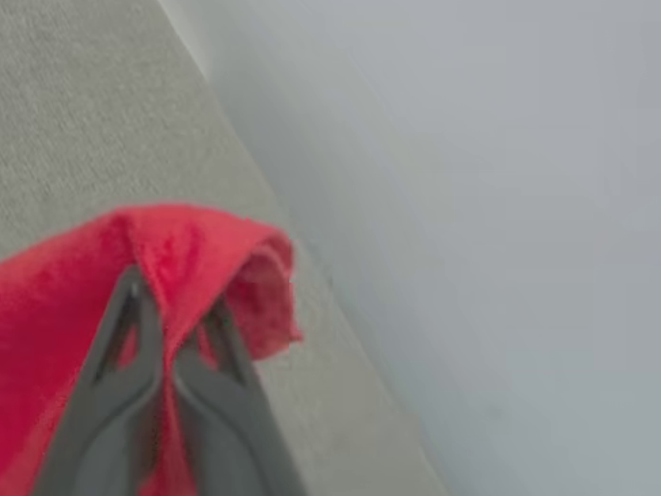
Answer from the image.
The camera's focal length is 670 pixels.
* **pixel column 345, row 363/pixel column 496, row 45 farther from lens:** pixel column 496, row 45
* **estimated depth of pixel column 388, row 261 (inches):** 21.9
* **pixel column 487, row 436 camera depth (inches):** 22.2
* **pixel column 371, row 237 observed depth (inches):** 21.9
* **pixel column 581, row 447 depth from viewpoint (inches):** 20.2
